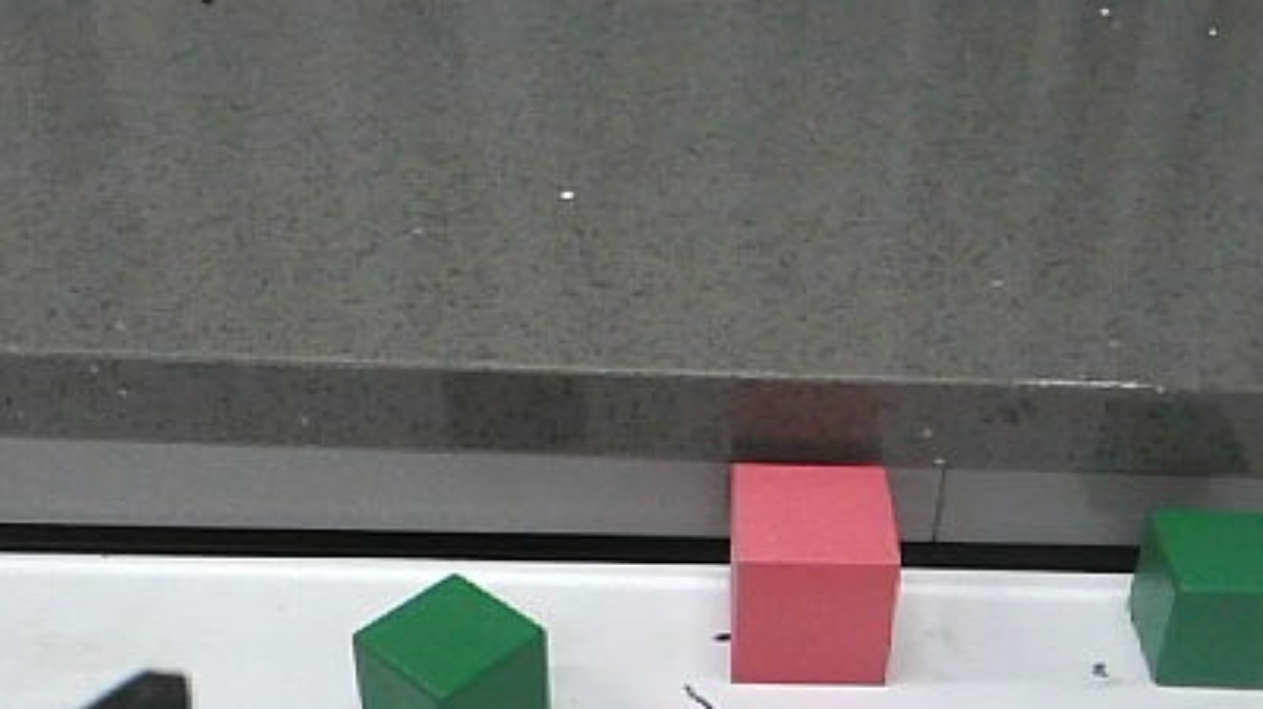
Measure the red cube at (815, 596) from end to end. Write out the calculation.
Physical span ≈ 8.1 cm
Edges: (815, 467), (815, 682)
Span in the image = 682 − 467 = 215 px
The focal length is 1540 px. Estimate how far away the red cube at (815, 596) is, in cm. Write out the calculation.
Distance from the camera = focal length × physical span ÷ span in the image = 1540 × 8.1 ÷ 215 = 58.0 cm
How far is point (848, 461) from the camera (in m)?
0.612
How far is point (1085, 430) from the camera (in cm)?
60.1
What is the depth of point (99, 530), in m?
0.645
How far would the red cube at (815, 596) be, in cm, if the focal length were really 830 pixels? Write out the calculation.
Distance from the camera = focal length × physical span ÷ span in the image = 830 × 8.1 ÷ 215 = 31.3 cm
